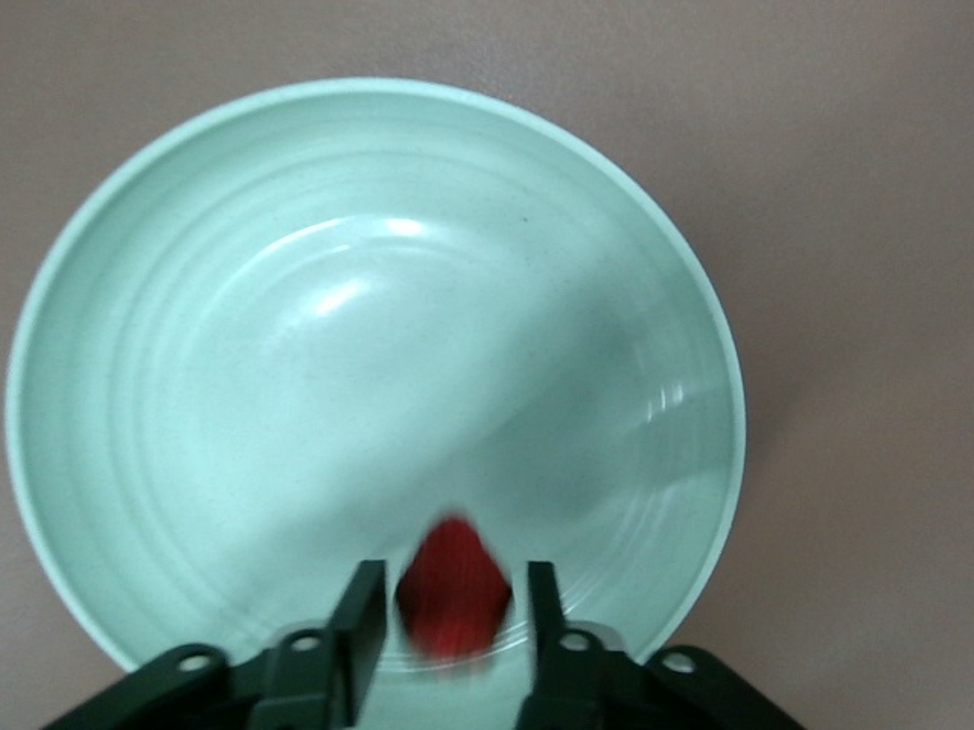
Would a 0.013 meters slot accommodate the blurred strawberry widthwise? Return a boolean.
false
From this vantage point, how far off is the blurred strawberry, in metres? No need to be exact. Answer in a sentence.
In this image, the depth of the blurred strawberry is roughly 0.15 meters.
